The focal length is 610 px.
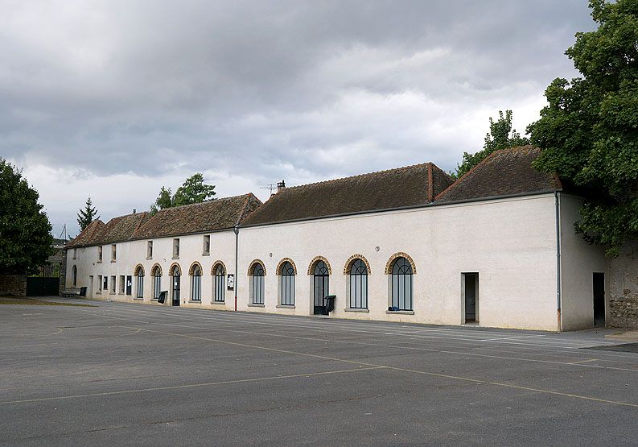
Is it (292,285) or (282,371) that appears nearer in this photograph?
(282,371)

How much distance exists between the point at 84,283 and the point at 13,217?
41.3 ft

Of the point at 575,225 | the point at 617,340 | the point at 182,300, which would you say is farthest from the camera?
the point at 182,300

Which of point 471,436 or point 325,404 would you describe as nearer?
point 471,436

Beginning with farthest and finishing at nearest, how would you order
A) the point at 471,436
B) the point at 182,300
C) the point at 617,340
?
the point at 182,300
the point at 617,340
the point at 471,436

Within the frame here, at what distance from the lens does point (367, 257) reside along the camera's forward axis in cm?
3020

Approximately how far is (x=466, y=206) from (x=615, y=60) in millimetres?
8050

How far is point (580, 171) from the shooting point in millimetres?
21188

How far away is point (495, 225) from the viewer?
81.5 ft

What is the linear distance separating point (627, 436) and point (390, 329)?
54.3 feet

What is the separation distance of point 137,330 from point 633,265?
1934cm

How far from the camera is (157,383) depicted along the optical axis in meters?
10.7

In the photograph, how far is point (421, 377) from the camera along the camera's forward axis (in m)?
11.5

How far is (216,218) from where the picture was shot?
42.5 m

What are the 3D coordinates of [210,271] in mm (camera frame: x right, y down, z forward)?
(-7318, 3252, 41188)

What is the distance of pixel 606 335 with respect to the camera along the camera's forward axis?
20.5m

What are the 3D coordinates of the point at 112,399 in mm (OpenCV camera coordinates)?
(-3102, 2643, 9172)

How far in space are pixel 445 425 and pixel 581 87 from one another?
712 inches

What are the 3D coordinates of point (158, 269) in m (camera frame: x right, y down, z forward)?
(-12.31, 3.53, 47.00)

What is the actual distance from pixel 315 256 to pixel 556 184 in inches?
541

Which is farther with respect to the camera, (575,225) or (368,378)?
(575,225)

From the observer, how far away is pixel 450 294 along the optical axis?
2639 cm

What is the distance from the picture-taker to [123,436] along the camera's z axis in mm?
6938
